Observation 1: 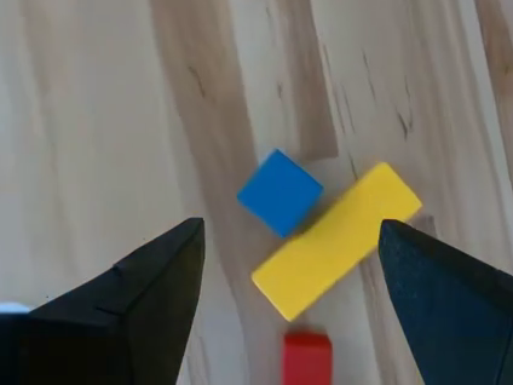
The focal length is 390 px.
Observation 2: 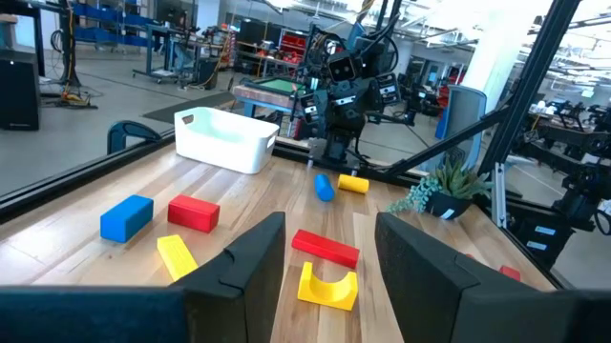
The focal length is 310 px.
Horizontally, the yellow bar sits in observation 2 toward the left.
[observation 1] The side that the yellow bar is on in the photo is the right.
